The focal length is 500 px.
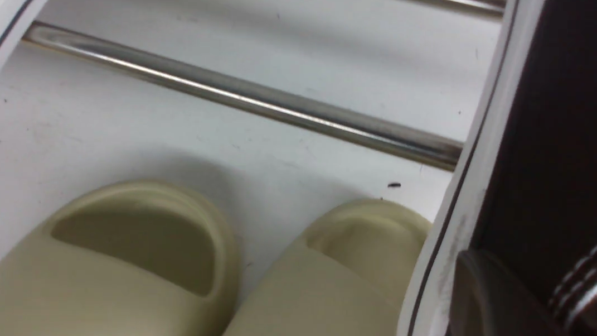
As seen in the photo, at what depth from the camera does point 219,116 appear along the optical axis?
26.0 cm

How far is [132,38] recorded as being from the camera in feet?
0.903

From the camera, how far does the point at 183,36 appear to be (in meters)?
0.273

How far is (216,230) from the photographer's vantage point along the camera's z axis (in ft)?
0.754

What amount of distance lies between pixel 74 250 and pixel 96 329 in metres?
0.039

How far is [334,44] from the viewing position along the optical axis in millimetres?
266

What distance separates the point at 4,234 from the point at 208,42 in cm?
14.7

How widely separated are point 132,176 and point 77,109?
0.049m

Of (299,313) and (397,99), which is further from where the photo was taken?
(397,99)

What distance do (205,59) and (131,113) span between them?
0.048 m

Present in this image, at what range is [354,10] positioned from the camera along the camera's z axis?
27.0 cm

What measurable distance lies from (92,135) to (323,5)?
141 millimetres

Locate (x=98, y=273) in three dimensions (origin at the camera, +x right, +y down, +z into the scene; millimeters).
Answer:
(-79, 42, 199)

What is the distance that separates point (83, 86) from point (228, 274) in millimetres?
133

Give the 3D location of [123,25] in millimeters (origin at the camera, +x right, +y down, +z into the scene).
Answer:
(-97, -79, 278)

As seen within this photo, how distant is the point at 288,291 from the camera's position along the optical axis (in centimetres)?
19.0

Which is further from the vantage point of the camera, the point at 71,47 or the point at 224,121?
the point at 224,121

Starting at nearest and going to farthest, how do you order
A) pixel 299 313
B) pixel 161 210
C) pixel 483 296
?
pixel 483 296, pixel 299 313, pixel 161 210

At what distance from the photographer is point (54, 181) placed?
0.857ft

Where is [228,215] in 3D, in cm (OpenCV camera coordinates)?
(-3.5, 2.3, 24.8)

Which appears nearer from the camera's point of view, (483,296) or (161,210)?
(483,296)

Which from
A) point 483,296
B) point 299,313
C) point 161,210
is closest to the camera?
point 483,296

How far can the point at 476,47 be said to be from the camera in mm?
259
